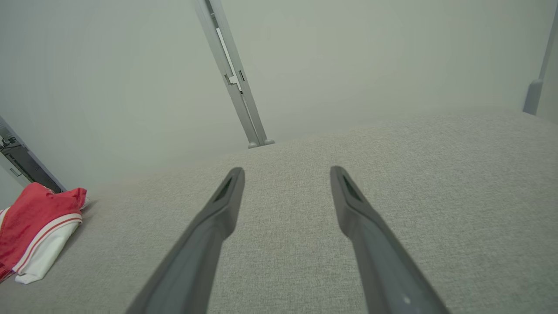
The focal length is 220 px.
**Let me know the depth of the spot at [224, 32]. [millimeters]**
651 millimeters

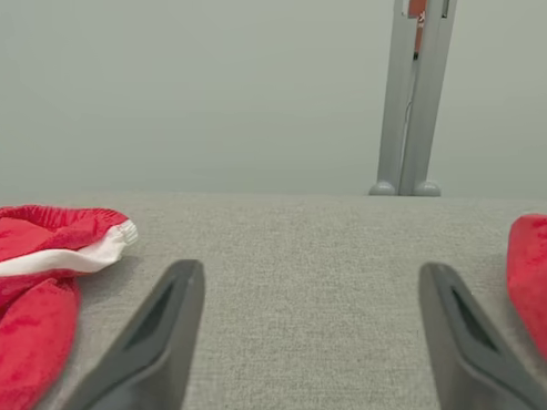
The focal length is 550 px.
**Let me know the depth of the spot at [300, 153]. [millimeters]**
760 millimeters

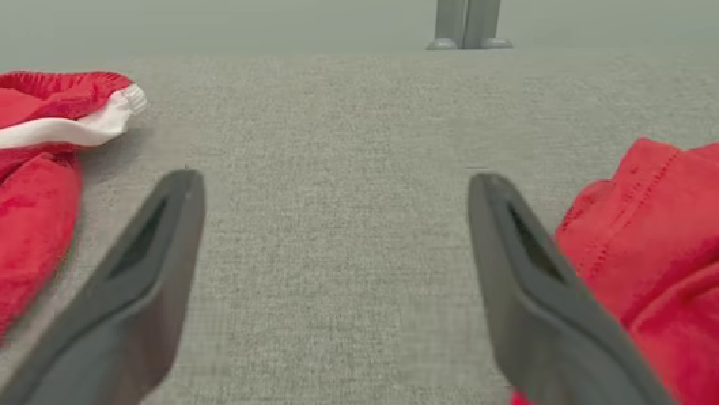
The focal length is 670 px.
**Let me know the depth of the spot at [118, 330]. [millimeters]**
76 millimeters

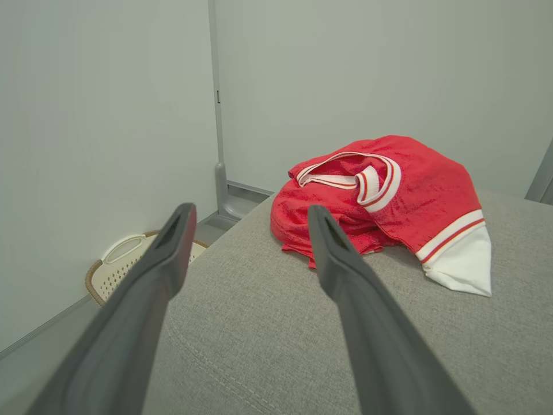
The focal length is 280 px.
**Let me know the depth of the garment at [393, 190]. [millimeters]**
319 millimeters

